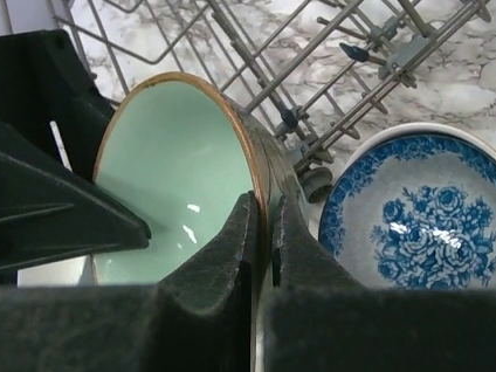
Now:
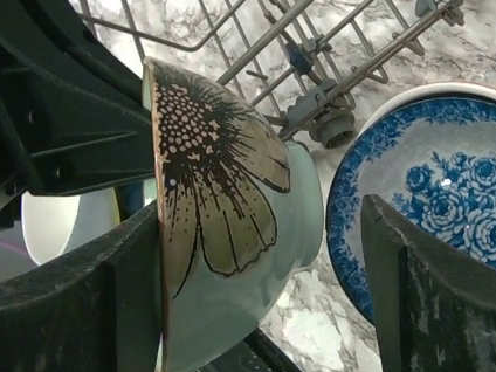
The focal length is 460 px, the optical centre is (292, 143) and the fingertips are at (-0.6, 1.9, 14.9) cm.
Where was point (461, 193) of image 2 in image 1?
[429, 220]
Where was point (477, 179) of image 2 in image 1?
[441, 206]
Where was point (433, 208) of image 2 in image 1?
[408, 236]
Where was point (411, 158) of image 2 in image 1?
[385, 194]
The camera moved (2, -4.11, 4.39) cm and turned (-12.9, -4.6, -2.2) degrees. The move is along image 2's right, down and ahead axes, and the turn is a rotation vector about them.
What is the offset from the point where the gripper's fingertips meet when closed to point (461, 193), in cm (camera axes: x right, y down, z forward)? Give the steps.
Match in image 1: (429, 220)
Lens distortion: small
Without the rotation = (429, 220) rotated by (12.9, 4.6, 2.2) degrees = (467, 122)
Parallax in y = 122 - 193 = -71 px
Pixels from centre = 122 - 143 = -21 px
Depth = (focal length * move down - pixels from centre * move ahead) / parallax = (460 * (-4.11) - (-21) * 4.39) / (-71) = (-1890.6 - (-92.19)) / (-71) = -1798.41 / (-71) = 25.3 cm
Right of the camera = (x - centre x) * depth / focal length = (461 - 292) * 25.3 / 460 = 9.3 cm
Down from the camera = (y - centre y) * depth / focal length = (193 - 143) * 25.3 / 460 = 2.8 cm
From the fingertips = (right, down, depth) - fingertips = (9.3, 2.8, 25.3) - (-0.6, 1.9, 14.9) = (9.9, 0.9, 10.4) cm
Between the fingers? no
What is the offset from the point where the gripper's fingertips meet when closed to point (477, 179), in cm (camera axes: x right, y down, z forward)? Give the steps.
Match in image 1: (441, 206)
Lens distortion: small
Without the rotation = (441, 206) rotated by (12.9, 4.6, 2.2) degrees = (481, 109)
Parallax in y = 109 - 179 = -70 px
Pixels from centre = 109 - 143 = -34 px
Depth = (focal length * move down - pixels from centre * move ahead) / parallax = (460 * (-4.11) - (-34) * 4.39) / (-70) = (-1890.6 - (-149.26)) / (-70) = -1741.34 / (-70) = 24.9 cm
Right of the camera = (x - centre x) * depth / focal length = (477 - 292) * 24.9 / 460 = 10.0 cm
Down from the camera = (y - centre y) * depth / focal length = (179 - 143) * 24.9 / 460 = 1.9 cm
From the fingertips = (right, down, depth) - fingertips = (10.0, 1.9, 24.9) - (-0.6, 1.9, 14.9) = (10.6, 0.0, 10.0) cm
Between the fingers? no
